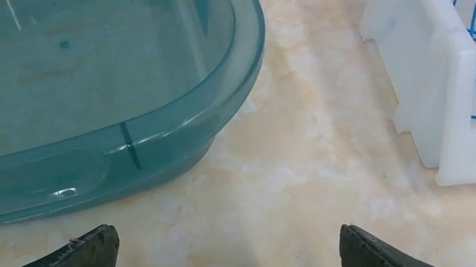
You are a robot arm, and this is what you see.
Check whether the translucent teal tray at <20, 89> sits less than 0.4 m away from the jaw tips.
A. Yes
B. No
A
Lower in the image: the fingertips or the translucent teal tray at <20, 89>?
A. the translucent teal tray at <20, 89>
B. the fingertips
B
